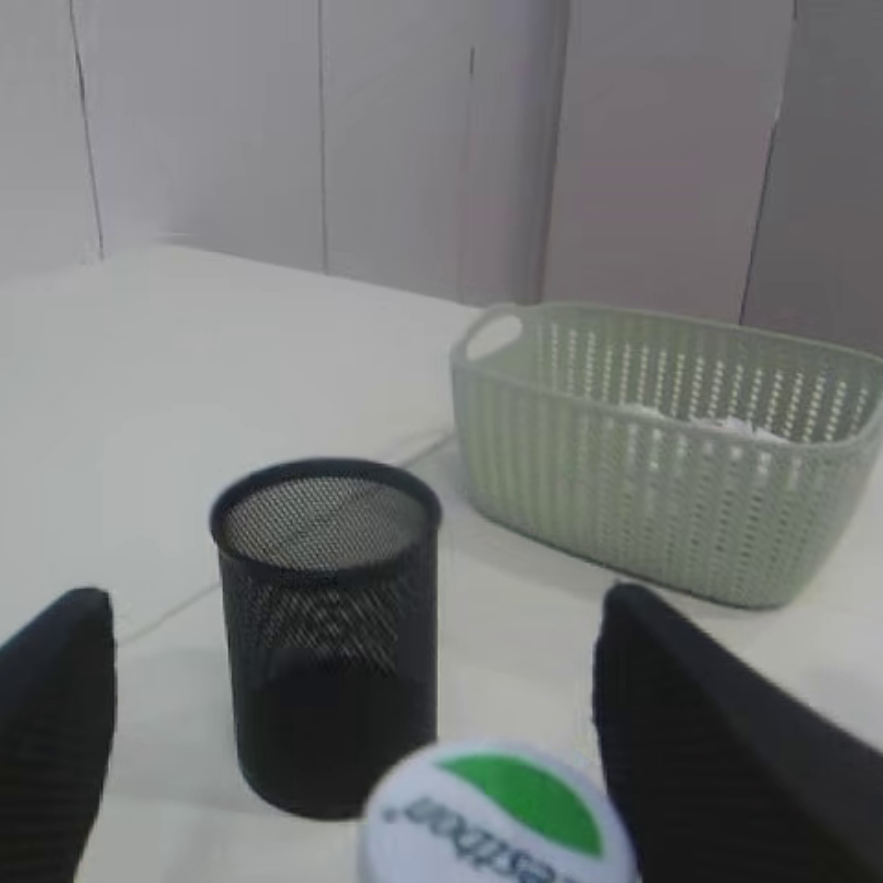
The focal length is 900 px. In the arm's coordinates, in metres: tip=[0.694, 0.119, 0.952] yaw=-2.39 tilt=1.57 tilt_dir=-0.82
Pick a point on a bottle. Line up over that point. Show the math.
Bottle: at (471, 810)
Going straight down, the gripper lands: below the image
Gap right in the image ≈ 0.012 m
Gap up in the image ≈ -0.022 m (measured parallel to the ground, though from here the point appears above the landing spot)
Image right, in the arm's axes = (cos(yaw), sin(yaw)) = (cos(-2.39), sin(-2.39)) = (-0.731, -0.683)
Image up, in the arm's axes = (-sin(yaw), cos(yaw)) = (0.683, -0.731)
Move = gap right · image right + gap up · image up = 0.012 · (-0.731, -0.683) + (-0.022) · (0.683, -0.731) = (-0.024, 0.008) m
Target = tip + move = (0.694, 0.119) + (-0.024, 0.008) = (0.670, 0.127) m
Length of the move = √((-0.024)² + 0.008²) = 0.025 m
Lined up already (within 0.02 m)? 0.025 ≥ 0.02, so no
